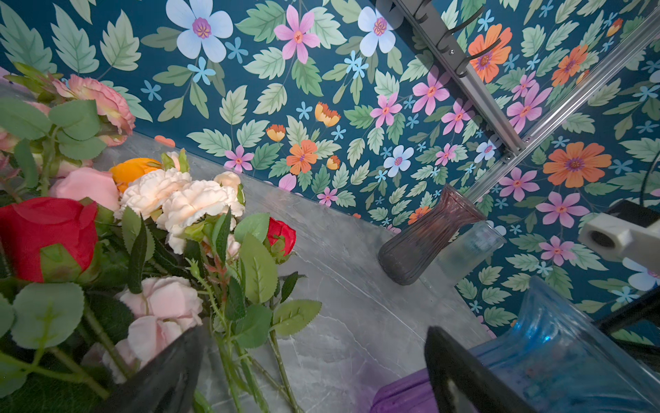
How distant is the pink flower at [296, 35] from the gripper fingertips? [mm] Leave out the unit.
440
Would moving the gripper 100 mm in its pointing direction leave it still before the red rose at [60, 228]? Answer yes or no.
No
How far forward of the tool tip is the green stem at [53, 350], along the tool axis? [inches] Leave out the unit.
1.2
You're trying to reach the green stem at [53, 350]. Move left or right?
left
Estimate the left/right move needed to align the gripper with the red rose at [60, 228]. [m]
left 0.169
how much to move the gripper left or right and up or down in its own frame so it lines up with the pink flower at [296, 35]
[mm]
left 28, up 159
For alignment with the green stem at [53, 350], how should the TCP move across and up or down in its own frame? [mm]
left 160, down 48
